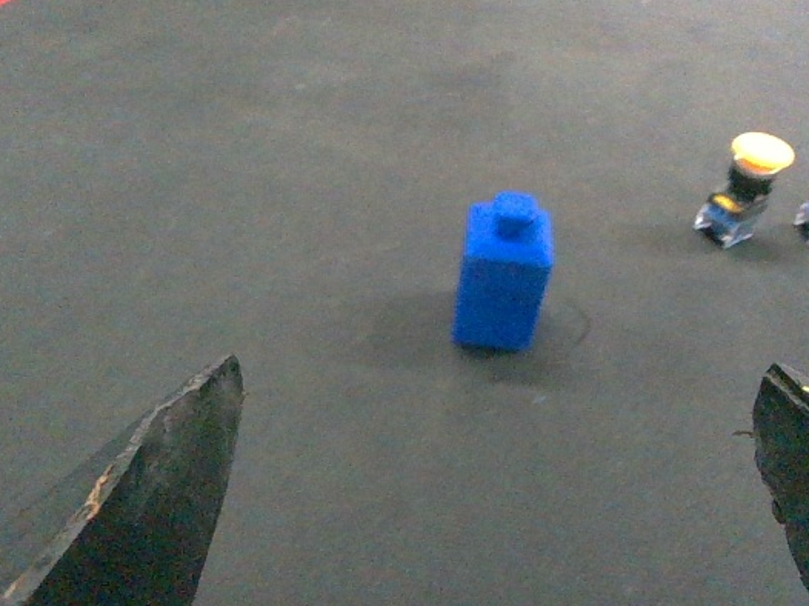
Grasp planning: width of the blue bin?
Around 4.5 cm.
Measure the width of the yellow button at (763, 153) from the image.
Around 4.0 cm.
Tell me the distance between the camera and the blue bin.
Around 32.3 cm.
